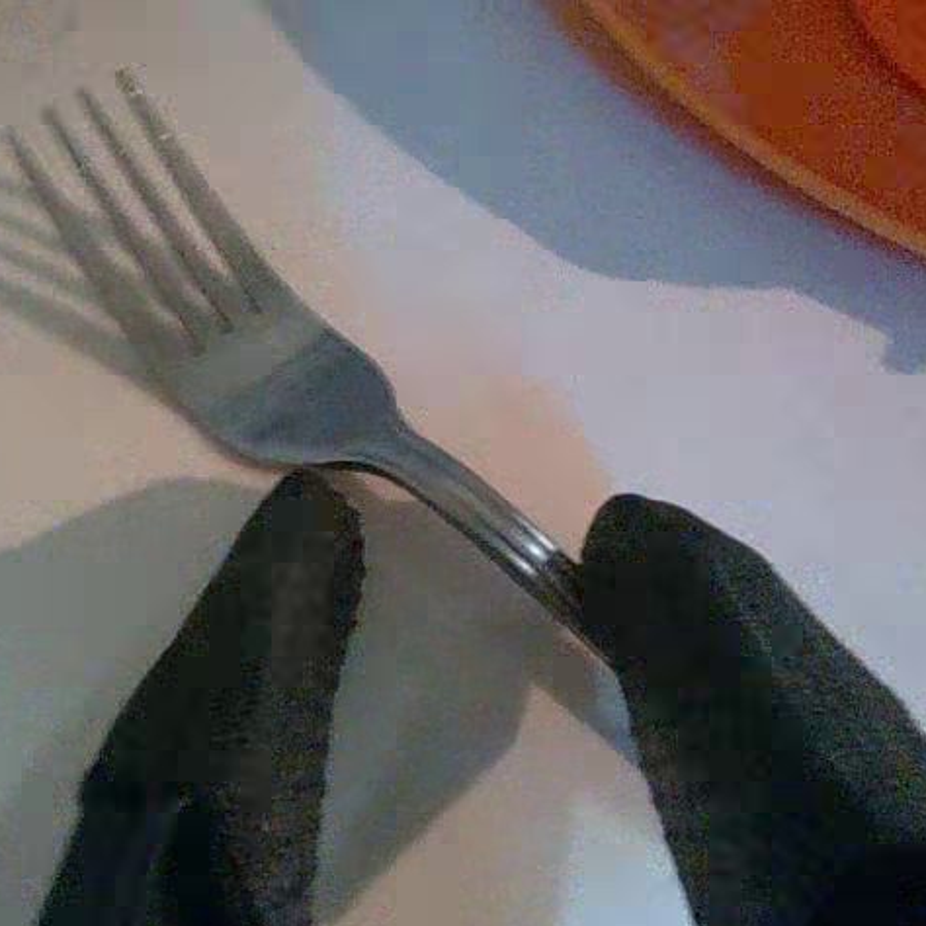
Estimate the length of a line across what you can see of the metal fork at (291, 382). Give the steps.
Physical span ≈ 2.3 cm
Edge pixels: (223, 445), (340, 339)
Span in the image = √((340 - 223)² + (445 - 339)²) = 158 px
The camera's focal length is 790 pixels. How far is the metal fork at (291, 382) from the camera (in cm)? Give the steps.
Depth = focal length · physical span / span in the image = 790 · 2.3 / 158 = 11.5 cm
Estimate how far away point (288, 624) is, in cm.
7.4
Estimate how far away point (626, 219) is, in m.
0.139
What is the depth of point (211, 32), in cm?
14.7
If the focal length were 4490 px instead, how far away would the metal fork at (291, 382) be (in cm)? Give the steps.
Depth = focal length · physical span / span in the image = 4490 · 2.3 / 158 = 65.4 cm
